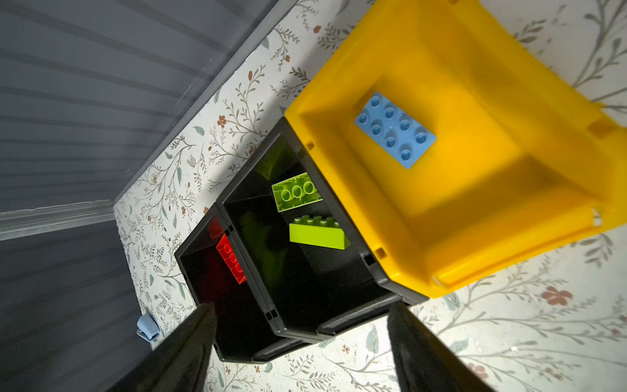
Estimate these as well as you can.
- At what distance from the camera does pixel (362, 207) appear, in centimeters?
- 15.3 centimeters
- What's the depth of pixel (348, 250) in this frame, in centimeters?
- 24.3 centimeters
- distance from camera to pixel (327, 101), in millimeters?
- 179 millimeters
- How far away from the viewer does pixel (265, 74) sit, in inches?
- 11.0 inches
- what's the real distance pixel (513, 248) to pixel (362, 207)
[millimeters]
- 102 millimeters
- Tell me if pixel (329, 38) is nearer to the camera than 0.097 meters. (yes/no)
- No
